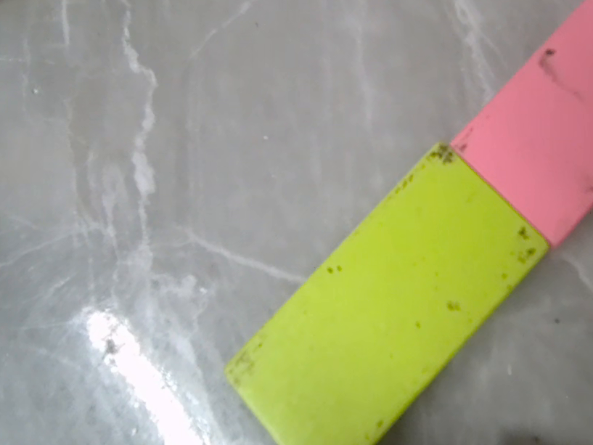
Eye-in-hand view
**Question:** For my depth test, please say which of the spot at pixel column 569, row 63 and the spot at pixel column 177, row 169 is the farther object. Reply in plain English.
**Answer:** The spot at pixel column 177, row 169 lies farther out.

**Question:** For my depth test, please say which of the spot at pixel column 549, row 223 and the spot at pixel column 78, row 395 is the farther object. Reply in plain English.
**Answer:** The spot at pixel column 78, row 395 lies farther out.

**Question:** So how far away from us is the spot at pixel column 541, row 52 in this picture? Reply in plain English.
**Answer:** Somewhere near 3.7 in.

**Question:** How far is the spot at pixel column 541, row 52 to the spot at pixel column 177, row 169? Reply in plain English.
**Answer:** Roughly 3.5 in in a straight line.

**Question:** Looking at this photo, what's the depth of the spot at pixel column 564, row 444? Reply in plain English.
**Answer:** The camera is 3.6 in from the spot at pixel column 564, row 444.

